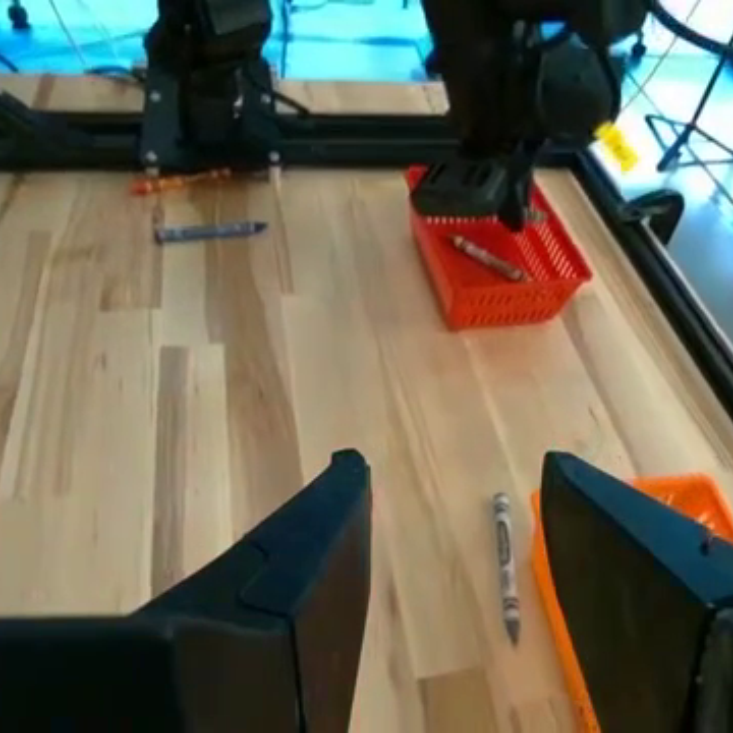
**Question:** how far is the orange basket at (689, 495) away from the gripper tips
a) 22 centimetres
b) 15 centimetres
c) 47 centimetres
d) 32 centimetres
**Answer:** d

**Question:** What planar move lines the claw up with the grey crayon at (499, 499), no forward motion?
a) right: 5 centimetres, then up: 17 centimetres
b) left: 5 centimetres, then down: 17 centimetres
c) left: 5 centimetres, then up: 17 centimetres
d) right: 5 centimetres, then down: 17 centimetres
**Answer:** d

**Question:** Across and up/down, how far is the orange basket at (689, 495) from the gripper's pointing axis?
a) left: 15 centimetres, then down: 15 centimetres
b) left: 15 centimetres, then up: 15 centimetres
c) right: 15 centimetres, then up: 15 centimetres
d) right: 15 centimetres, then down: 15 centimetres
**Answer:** d

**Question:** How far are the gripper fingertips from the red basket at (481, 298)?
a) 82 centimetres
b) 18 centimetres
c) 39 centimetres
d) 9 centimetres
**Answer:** c

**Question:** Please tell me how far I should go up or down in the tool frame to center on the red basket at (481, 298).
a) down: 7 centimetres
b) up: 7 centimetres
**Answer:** a

